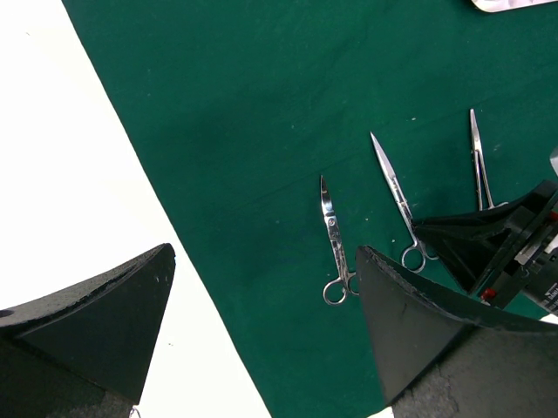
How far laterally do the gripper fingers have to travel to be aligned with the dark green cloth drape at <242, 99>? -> Maybe 2.6 cm left.
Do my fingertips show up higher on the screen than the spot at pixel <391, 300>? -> Yes.
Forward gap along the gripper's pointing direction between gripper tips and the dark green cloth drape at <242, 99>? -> 17.2 cm ahead.
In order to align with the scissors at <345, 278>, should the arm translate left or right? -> Right, I think.
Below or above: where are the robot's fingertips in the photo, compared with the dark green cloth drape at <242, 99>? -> In the photo, the robot's fingertips are below the dark green cloth drape at <242, 99>.
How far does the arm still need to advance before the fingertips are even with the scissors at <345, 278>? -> Looks like 8.5 cm.
